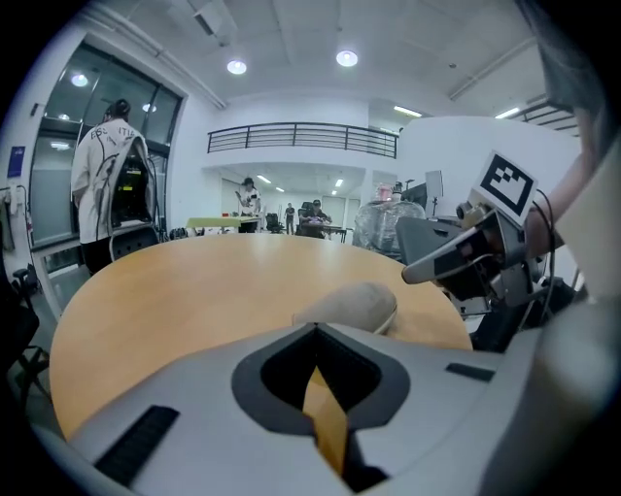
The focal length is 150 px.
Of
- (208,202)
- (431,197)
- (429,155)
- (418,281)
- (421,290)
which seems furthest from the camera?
(208,202)

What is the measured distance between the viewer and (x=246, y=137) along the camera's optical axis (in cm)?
361.5

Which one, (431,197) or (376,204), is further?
(431,197)

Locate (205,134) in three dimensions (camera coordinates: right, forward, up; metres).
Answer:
(-3.450, 3.513, 3.748)

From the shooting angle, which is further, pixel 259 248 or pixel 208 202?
pixel 208 202

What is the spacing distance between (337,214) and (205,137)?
19.535 feet

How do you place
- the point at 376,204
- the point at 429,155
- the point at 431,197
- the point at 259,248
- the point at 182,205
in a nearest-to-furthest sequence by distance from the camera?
the point at 259,248 < the point at 376,204 < the point at 431,197 < the point at 429,155 < the point at 182,205

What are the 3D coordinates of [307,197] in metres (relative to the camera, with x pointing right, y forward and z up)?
(-0.138, 6.652, 2.365)

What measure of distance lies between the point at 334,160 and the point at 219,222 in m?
3.242

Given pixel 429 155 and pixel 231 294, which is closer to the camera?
pixel 231 294

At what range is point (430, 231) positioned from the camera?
64.1 centimetres

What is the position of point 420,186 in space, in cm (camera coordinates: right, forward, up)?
(191.7, 211.0, 108.1)

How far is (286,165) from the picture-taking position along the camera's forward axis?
393.7cm

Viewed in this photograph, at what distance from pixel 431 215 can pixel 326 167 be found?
9.930ft

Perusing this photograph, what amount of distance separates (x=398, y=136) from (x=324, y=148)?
2.235 m

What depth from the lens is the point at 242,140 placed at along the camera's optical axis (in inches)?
144.63

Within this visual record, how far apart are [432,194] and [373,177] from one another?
2.551 metres

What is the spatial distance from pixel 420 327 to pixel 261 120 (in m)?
5.448

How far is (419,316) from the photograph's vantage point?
21.6cm

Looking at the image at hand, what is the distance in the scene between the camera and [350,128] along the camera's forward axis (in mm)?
3381

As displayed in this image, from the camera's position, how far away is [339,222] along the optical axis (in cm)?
660.4

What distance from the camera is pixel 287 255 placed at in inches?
20.38

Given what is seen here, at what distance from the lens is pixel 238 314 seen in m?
0.201
